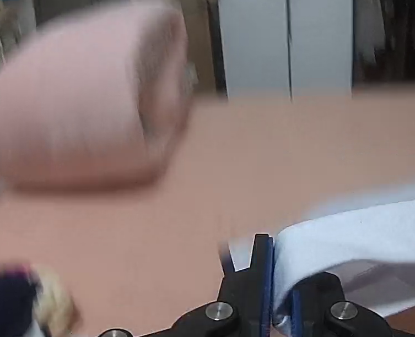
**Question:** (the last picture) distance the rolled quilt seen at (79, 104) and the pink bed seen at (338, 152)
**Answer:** 0.686 m

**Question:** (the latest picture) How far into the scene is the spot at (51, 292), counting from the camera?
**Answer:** 0.502 m

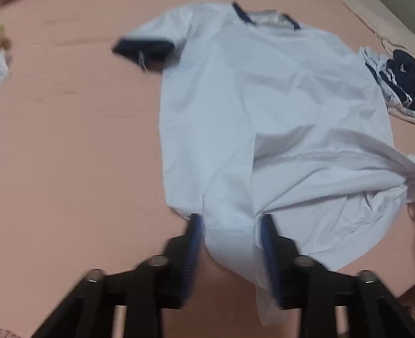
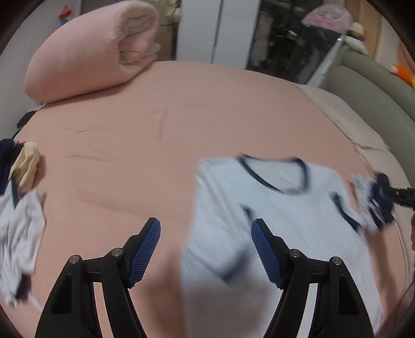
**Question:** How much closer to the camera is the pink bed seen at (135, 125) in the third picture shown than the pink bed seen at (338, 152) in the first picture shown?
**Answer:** 0.568 m

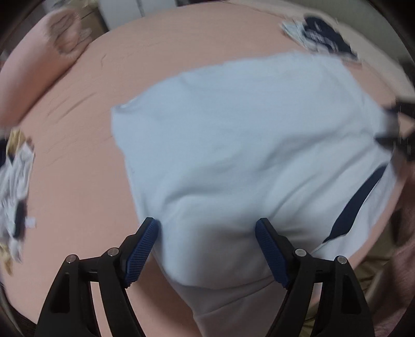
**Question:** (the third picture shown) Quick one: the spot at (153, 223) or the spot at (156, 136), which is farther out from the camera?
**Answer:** The spot at (156, 136)

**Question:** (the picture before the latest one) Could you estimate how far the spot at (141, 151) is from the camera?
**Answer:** 0.281 m

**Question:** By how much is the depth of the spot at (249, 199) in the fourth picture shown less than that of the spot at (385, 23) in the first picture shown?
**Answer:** 1.628 m

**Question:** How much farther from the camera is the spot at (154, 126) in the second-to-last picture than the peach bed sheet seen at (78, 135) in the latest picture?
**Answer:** 0.145 m

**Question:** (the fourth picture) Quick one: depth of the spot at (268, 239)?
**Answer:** 0.087 m

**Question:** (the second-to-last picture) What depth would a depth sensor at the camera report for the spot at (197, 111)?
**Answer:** 0.389 m

